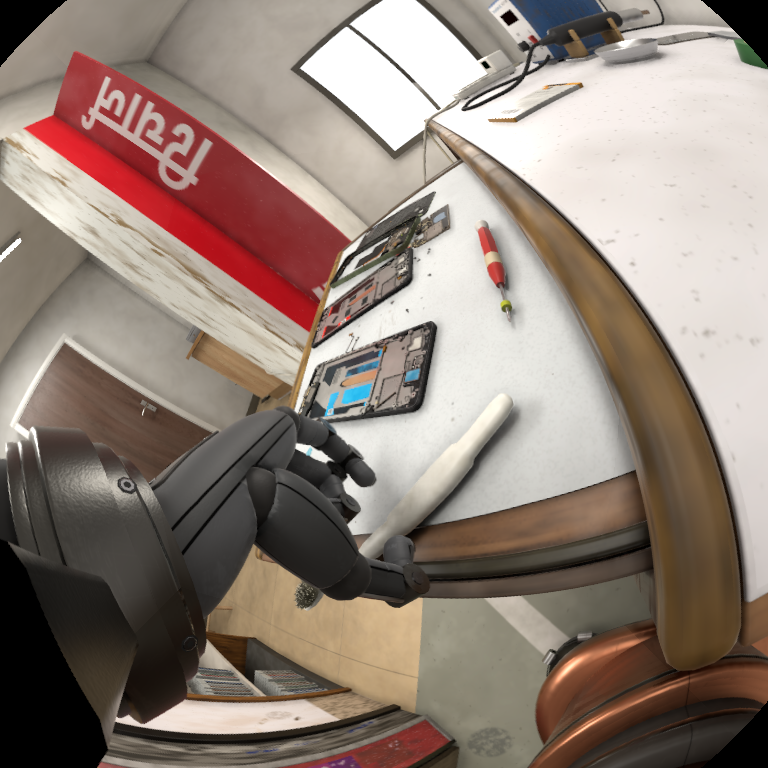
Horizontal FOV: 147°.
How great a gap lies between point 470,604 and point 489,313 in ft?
2.94

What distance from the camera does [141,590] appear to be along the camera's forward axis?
25 mm

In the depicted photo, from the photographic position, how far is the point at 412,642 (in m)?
0.73

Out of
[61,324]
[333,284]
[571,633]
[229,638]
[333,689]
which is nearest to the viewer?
[333,284]

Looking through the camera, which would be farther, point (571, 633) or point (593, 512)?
point (571, 633)

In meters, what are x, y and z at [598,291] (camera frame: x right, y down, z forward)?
(0.055, -0.024, 0.061)

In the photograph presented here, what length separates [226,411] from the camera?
263.6 centimetres

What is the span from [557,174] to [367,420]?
7.75 inches

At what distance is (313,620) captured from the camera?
104.2 centimetres

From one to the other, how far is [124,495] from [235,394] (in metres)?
3.11

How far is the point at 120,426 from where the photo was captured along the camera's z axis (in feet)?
5.58

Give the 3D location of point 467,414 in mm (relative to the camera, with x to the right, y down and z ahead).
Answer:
(46, 17, 162)

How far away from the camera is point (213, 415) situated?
2.51m

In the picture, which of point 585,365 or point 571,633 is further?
point 571,633

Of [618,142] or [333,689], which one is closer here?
[618,142]

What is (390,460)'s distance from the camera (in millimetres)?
185

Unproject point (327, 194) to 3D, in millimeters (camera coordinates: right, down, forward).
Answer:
(-341, -1144, 1542)

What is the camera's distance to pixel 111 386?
67.85 inches

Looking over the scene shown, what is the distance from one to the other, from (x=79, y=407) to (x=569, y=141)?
2801 millimetres

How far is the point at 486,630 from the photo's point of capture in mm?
623

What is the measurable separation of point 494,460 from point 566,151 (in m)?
0.16

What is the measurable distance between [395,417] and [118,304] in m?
3.20

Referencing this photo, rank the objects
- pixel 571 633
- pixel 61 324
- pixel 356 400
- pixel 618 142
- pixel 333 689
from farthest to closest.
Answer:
pixel 61 324 > pixel 333 689 > pixel 571 633 > pixel 356 400 > pixel 618 142
